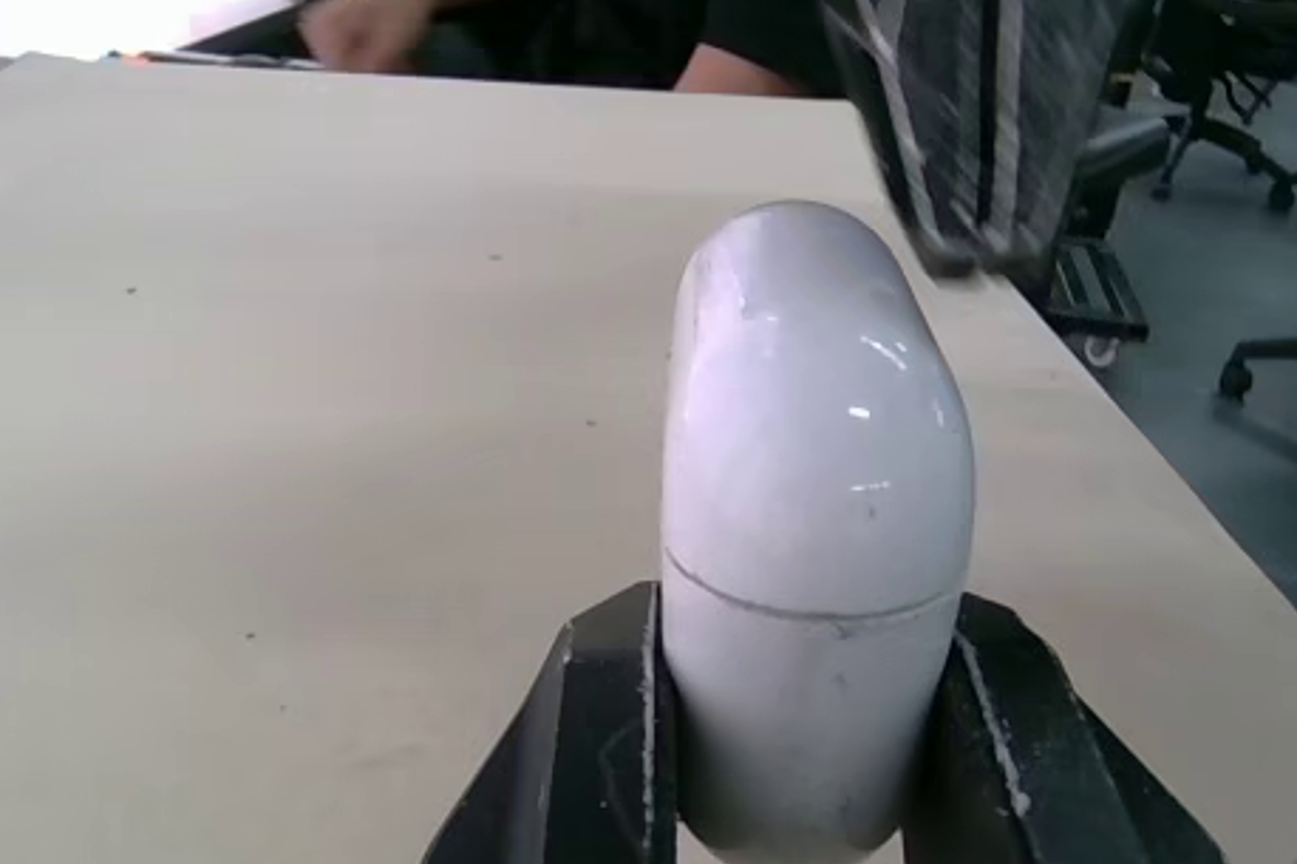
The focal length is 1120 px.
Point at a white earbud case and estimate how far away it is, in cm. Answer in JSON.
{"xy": [811, 519], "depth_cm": 6.5}
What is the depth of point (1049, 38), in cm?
7.7
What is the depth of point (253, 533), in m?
0.21
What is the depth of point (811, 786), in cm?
7.4
